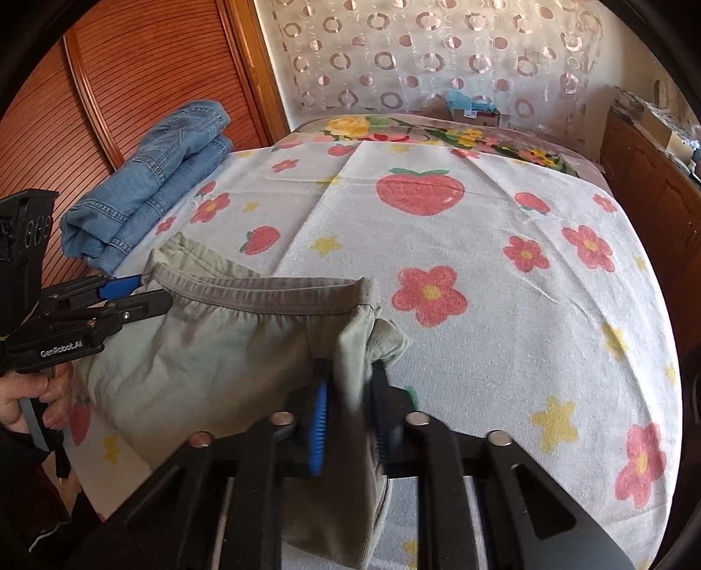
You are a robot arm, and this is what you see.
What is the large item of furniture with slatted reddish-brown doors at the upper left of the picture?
A wooden wardrobe
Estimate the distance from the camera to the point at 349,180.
About 10.2 inches.
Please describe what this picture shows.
Two grippers, one of them hand-held, are handling a grey-green garment on a bed covered with a white sheet printed with strawberries, flowers and stars, with blue denim garments lying nearby.
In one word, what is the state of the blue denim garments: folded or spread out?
Folded
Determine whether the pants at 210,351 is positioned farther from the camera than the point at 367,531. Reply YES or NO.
YES.
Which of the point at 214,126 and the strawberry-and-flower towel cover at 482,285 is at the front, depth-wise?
The strawberry-and-flower towel cover at 482,285.
